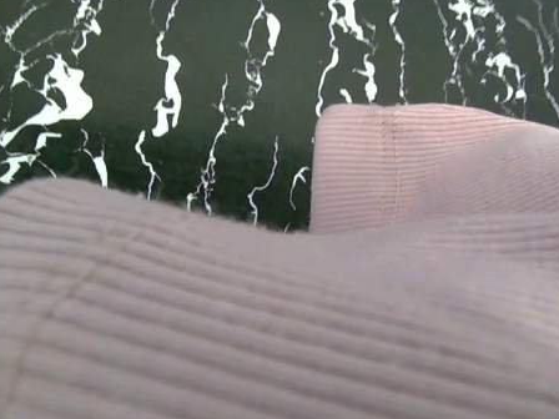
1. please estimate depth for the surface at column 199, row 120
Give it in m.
0.283 meters from the camera.
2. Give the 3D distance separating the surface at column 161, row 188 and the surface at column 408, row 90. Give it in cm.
Roughly 17.8 centimeters.
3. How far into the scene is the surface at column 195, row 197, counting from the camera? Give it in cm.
That's 27.0 centimeters.
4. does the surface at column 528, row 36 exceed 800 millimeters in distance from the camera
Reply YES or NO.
NO
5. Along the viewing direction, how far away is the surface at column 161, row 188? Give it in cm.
Close to 26.7 centimeters.
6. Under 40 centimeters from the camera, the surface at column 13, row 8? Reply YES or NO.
YES
